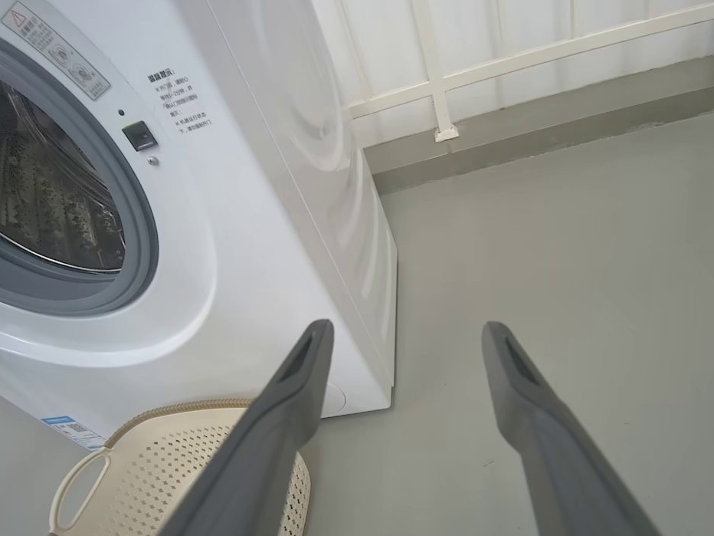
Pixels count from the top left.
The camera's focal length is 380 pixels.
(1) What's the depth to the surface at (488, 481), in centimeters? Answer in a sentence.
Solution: It's roughly 43.5 cm from the lens.
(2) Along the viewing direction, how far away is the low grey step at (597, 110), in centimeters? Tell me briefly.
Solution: 93.6 cm or so.
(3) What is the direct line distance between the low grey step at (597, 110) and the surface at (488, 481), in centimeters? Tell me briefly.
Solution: Roughly 96.5 cm in a straight line.
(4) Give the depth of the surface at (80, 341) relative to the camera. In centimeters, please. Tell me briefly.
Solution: 52.7 cm, roughly.
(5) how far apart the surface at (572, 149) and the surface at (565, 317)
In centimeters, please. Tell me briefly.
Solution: Roughly 61.7 cm in a straight line.
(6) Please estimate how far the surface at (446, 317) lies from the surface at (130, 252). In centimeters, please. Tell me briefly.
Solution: approx 48.1 cm
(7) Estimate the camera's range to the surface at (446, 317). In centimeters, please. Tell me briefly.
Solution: 67.0 cm, roughly.
